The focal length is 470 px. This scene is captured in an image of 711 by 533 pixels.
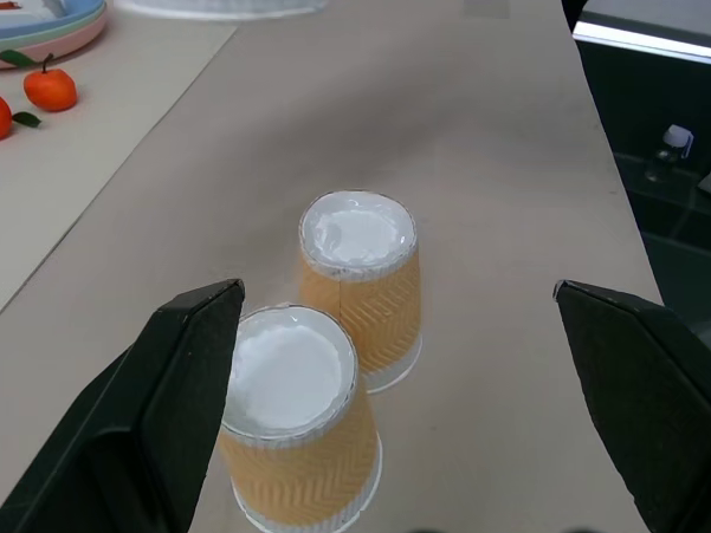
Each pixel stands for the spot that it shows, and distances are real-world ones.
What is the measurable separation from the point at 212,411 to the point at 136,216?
28.6 centimetres

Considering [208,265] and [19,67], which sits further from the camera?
[19,67]

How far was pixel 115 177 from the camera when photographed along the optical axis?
36.4 centimetres

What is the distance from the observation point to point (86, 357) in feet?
0.825

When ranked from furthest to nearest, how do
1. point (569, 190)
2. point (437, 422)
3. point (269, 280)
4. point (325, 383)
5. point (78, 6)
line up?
point (78, 6) → point (569, 190) → point (269, 280) → point (437, 422) → point (325, 383)

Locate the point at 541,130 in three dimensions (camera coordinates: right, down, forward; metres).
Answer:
(0.160, -0.117, 0.402)

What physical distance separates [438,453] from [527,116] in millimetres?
321

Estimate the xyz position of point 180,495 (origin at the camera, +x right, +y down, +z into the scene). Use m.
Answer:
(-0.025, 0.034, 0.068)

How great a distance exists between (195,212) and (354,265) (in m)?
0.182

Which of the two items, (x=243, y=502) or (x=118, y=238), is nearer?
(x=243, y=502)

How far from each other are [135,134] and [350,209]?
0.283 metres

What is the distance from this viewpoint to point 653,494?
7.1cm

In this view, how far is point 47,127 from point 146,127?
8.8cm

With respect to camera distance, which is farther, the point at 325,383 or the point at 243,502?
the point at 243,502

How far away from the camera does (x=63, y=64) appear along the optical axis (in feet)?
1.628

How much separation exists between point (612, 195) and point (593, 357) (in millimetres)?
302

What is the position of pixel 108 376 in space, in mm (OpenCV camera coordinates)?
(-34, 15, 65)

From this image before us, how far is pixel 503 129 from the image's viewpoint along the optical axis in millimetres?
403

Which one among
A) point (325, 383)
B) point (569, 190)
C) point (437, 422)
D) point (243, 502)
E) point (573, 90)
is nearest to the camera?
point (325, 383)

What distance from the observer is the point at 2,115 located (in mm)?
398

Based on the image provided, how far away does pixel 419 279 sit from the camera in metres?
0.223

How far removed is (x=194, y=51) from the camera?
20.02 inches

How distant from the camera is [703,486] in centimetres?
6.2
